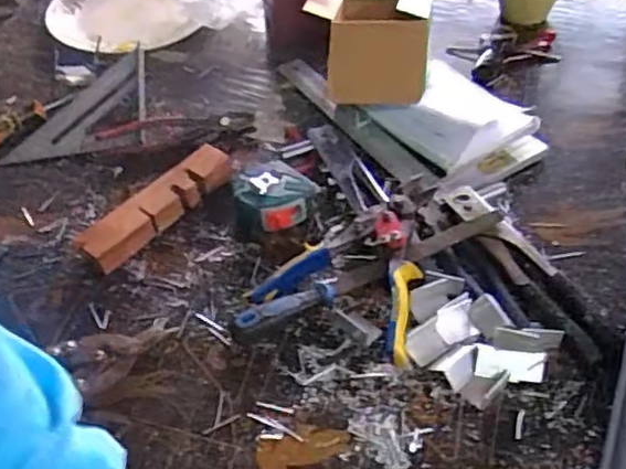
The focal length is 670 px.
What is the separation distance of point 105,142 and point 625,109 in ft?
2.187

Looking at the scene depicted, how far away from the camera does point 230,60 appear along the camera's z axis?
993 millimetres

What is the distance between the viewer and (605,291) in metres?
0.681

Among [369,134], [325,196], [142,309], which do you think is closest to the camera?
[142,309]

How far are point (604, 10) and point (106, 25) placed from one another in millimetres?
766

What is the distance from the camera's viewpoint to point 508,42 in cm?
97.3

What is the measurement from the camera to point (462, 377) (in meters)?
0.609

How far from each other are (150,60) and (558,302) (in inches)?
26.11

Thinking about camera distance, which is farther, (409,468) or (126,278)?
(126,278)

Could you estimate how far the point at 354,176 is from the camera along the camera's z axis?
770 millimetres

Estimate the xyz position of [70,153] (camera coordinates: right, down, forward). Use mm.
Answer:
(-298, -98, 841)

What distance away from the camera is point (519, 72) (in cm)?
94.2

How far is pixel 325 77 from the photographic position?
37.09 inches

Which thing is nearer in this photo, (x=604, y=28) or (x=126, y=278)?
(x=126, y=278)

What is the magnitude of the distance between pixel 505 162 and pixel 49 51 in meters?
0.697

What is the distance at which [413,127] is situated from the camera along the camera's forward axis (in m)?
0.824

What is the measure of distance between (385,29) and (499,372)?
451mm

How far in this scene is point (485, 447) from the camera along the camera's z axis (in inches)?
22.41

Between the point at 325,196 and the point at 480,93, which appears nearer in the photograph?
the point at 325,196

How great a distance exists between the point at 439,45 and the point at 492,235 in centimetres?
40.6

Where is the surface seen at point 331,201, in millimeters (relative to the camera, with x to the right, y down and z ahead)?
(21, -37, 764)

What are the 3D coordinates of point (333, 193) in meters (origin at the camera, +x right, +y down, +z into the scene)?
(0.024, -0.046, 0.767)

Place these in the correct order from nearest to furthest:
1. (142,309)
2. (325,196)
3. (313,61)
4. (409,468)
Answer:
(409,468) < (142,309) < (325,196) < (313,61)
